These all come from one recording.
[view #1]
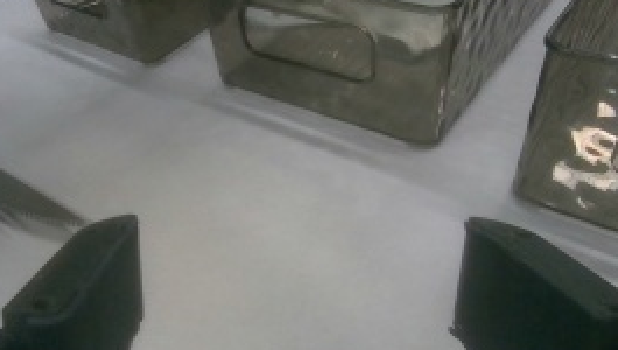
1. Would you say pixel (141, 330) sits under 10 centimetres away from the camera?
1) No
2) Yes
1) No
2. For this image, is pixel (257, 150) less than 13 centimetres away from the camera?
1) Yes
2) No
2) No
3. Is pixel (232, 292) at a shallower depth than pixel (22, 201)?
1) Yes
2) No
1) Yes
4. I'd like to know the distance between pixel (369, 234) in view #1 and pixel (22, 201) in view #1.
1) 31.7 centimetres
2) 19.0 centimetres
2) 19.0 centimetres
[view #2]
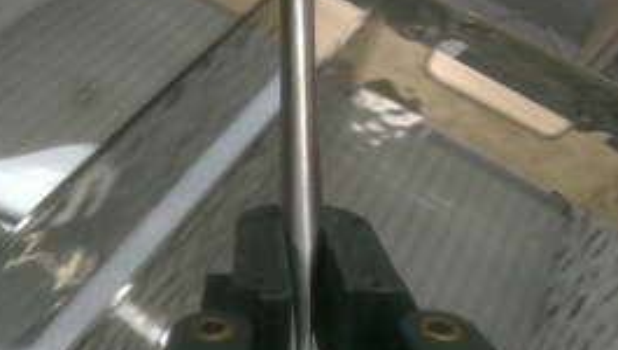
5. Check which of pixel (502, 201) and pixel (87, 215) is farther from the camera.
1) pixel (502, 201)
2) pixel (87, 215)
1) pixel (502, 201)
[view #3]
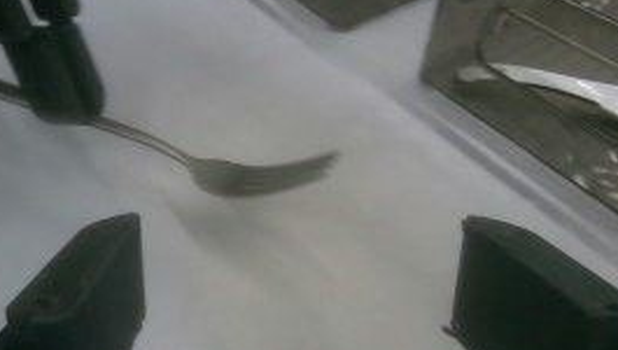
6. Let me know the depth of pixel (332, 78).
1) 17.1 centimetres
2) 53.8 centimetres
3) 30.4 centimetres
3) 30.4 centimetres
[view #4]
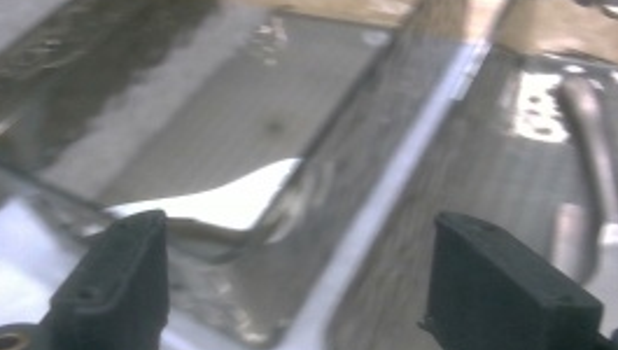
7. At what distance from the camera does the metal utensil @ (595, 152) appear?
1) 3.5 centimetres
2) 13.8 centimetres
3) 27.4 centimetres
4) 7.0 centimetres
3) 27.4 centimetres
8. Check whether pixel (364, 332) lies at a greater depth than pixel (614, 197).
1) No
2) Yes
1) No
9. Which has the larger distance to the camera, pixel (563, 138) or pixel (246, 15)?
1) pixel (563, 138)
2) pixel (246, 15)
2) pixel (246, 15)
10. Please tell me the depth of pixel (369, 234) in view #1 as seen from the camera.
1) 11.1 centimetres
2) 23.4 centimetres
2) 23.4 centimetres
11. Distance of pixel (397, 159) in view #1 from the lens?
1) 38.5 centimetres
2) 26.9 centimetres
2) 26.9 centimetres
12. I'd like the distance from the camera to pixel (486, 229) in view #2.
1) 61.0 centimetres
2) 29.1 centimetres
2) 29.1 centimetres
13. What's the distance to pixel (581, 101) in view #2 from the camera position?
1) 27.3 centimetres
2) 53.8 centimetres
1) 27.3 centimetres
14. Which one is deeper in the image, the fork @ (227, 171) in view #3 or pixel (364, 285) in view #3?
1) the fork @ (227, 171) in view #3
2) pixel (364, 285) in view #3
1) the fork @ (227, 171) in view #3
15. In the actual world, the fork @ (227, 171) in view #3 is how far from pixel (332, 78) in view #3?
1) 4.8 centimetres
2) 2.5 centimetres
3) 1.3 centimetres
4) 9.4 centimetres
4) 9.4 centimetres
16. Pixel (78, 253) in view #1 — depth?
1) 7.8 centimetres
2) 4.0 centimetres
1) 7.8 centimetres
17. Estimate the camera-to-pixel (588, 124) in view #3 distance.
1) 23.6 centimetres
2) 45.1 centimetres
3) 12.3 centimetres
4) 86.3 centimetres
1) 23.6 centimetres
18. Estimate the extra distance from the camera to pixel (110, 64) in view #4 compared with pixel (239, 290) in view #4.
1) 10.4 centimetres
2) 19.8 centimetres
1) 10.4 centimetres
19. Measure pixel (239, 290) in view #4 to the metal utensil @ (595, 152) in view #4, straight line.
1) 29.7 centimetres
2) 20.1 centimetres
2) 20.1 centimetres
